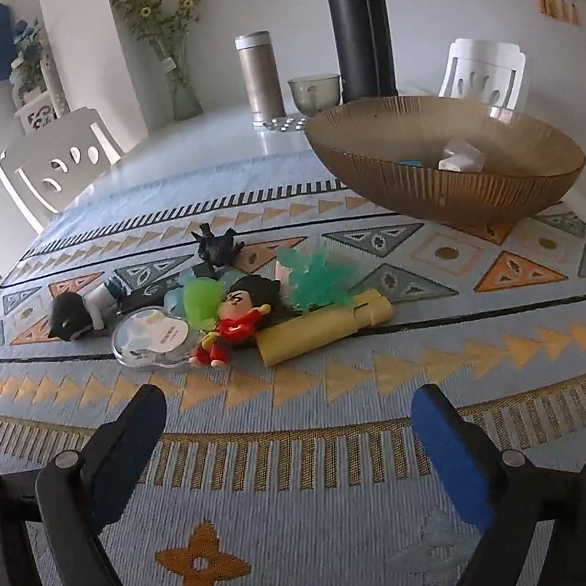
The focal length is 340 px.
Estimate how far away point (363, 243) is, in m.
0.253
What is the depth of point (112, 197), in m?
0.460
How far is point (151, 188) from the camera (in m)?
0.441
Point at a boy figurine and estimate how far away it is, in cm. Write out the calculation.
Position in the image: (254, 297)
Edges: (203, 365), (266, 278)
Apparent span = sqrt((266 - 203)**2 + (365 - 278)**2) = 107 px
Physical span ~ 6.2 cm
Depth = focal length * physical span / apparent span = 340 * 6.2 / 107 = 19.7 cm
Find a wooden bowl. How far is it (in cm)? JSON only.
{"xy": [359, 140], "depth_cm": 33.6}
